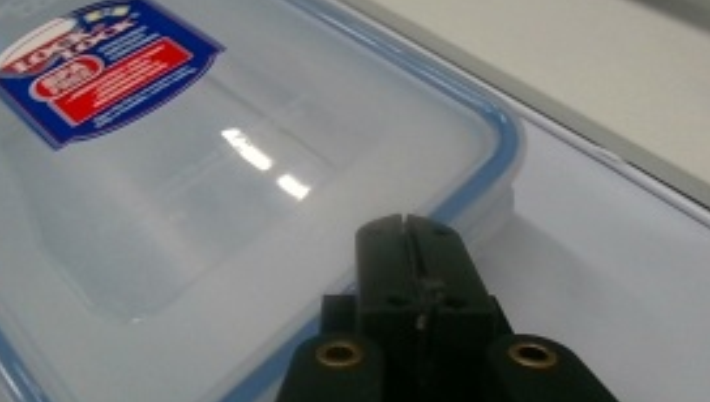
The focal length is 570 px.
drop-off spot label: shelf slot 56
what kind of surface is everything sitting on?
it's sitting on a plain, smooth white surface.

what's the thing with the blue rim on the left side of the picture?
a clear plastic food container

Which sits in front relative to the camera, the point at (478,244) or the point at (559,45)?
The point at (478,244).

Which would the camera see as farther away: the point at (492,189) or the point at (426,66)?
The point at (426,66).

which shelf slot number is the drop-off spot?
the drop-off spot is shelf slot 56.

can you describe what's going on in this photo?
a black gripper is at the bottom of the view, right by the edge of a clear plastic container with a blue rim. the container has a blue, red and white label in the upper left, and it's resting on a white surface.

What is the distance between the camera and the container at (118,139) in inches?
8.3 inches.

